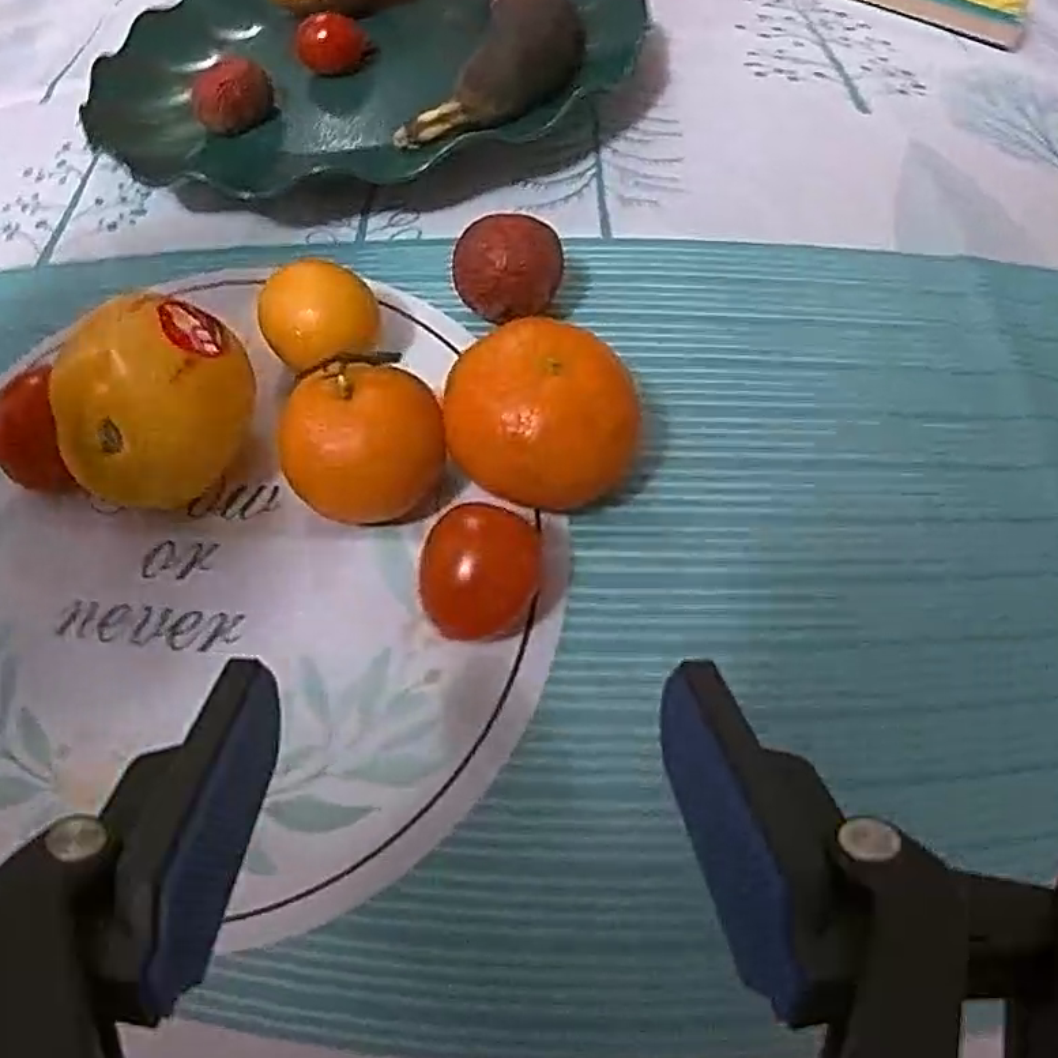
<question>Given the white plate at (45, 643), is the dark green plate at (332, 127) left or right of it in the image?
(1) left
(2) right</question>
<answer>(2) right</answer>
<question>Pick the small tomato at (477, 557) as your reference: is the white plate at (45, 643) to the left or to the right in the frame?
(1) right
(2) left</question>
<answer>(2) left</answer>
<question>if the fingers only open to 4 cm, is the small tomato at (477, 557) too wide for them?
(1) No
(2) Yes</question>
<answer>(1) No</answer>
